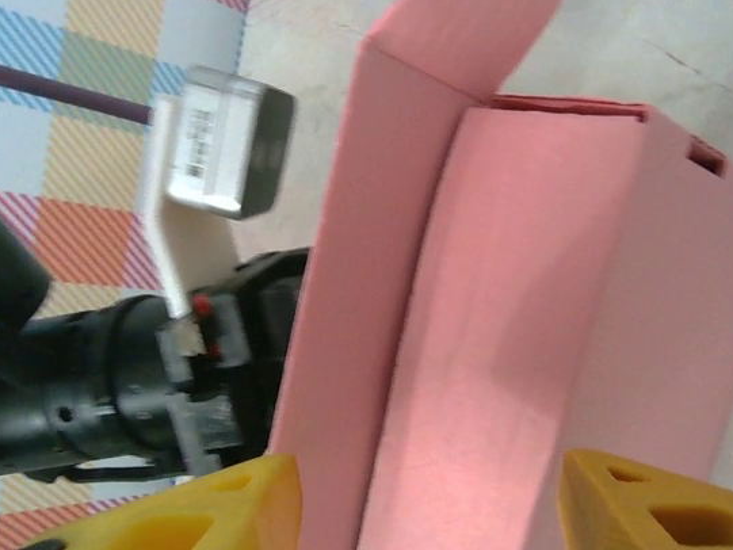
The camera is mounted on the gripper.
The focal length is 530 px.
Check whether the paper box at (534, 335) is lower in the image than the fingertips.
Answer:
No.
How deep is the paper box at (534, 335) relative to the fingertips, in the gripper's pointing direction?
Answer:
2.3 cm.
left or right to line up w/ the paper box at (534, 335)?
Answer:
Right, no doubt.
